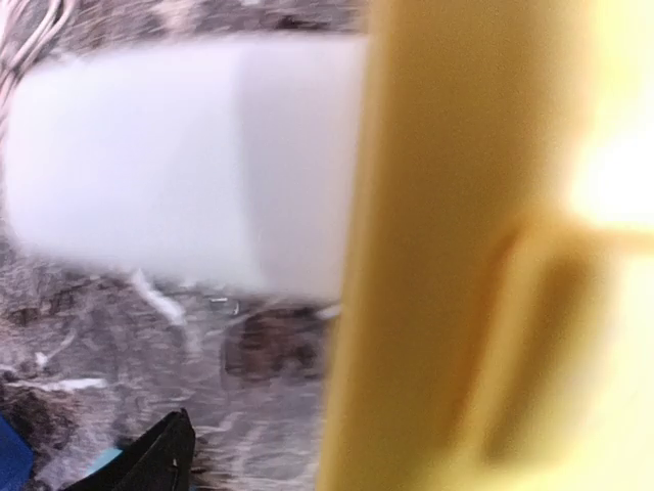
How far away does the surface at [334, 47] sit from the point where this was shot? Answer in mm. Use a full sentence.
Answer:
The surface at [334, 47] has a depth from the camera of 96 mm.
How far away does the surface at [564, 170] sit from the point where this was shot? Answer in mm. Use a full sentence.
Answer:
The surface at [564, 170] has a depth from the camera of 88 mm.
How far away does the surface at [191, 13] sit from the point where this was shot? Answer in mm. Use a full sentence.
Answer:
The surface at [191, 13] has a depth from the camera of 97 mm.
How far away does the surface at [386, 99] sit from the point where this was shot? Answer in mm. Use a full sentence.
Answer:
The surface at [386, 99] has a depth from the camera of 95 mm.
